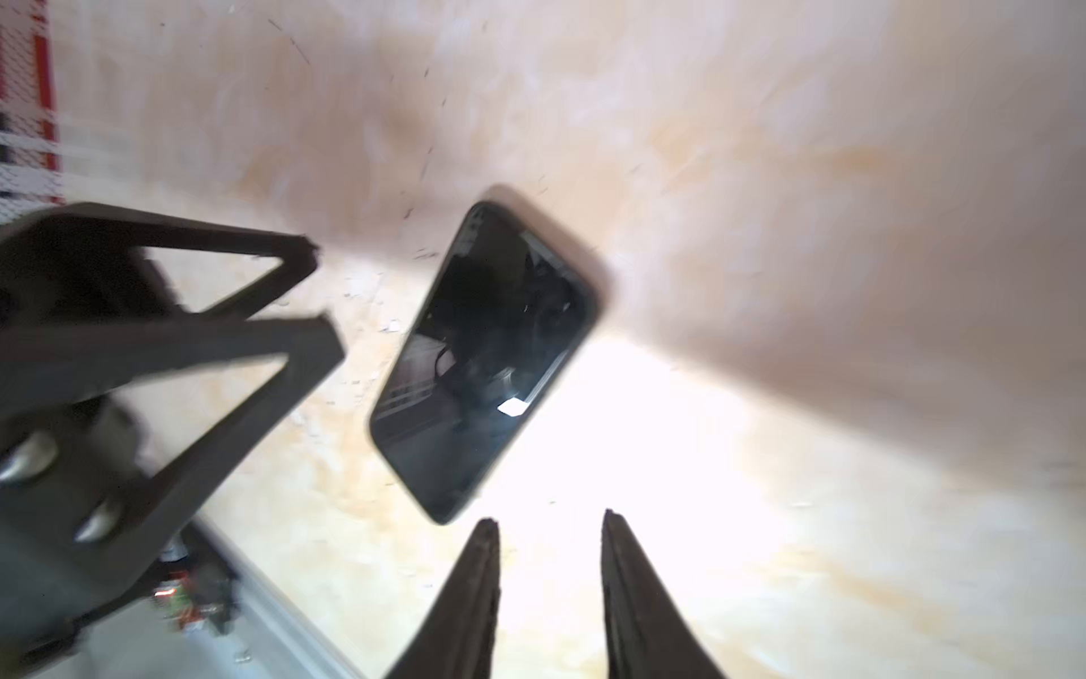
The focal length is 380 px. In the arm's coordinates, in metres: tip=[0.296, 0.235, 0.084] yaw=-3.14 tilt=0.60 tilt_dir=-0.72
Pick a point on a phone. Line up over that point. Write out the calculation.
Phone: pixel (488, 357)
Going straight down, the gripper lands at: (625, 445)
Gap right in the picture ≈ -0.066 m
Gap up in the picture ≈ 0.031 m
Picture right, in the arm's axes = (cos(yaw), sin(yaw)) = (cos(-3.14), sin(-3.14)) = (-1.000, -0.002)
Picture up, in the arm's axes = (-sin(yaw), cos(yaw)) = (0.002, -1.000)
Move = gap right * picture right + gap up * picture up = -0.066 * (-1.000, -0.002) + 0.031 * (0.002, -1.000) = (0.066, -0.031) m
Goal = tip + move = (0.296, 0.235) + (0.066, -0.031) = (0.362, 0.204) m
Length of the move = sqrt(0.066^2 + (-0.031)^2) = 0.073 m
Lined up already (within 0.02 m)? 0.073 >= 0.02, so no
